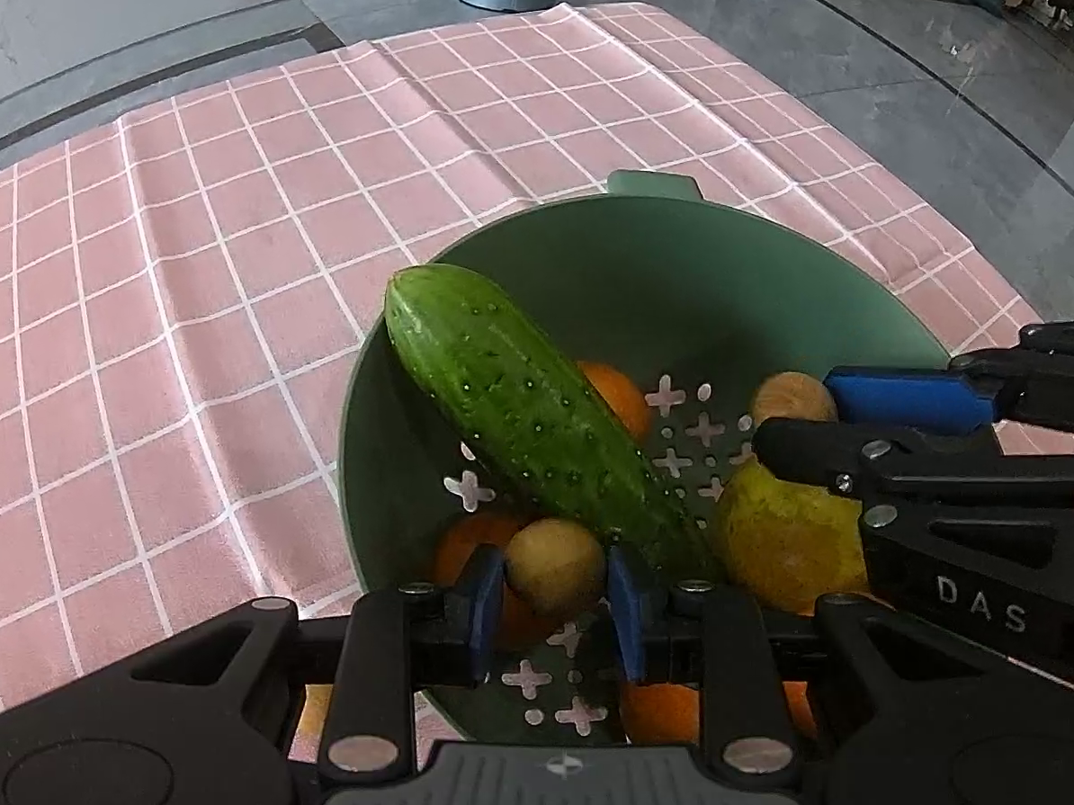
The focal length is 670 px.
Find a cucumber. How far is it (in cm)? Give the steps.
Pixel: (512, 393)
Edges: (499, 474), (597, 394)
Size in the image = √((597 − 499)² + (474 − 394)²) = 127 px
Actual size ≈ 3.3 cm
Depth = focal length × actual size / size in the image = 670 × 3.3 / 127 = 17.4 cm
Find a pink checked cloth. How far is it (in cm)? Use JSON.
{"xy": [97, 361], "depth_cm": 24.0}
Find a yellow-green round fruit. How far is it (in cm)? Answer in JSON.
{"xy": [786, 539], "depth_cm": 18.9}
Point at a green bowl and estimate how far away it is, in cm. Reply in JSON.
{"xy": [702, 299], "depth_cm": 24.6}
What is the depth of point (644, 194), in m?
0.220
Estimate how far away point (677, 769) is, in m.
0.057
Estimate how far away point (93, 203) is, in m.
0.292
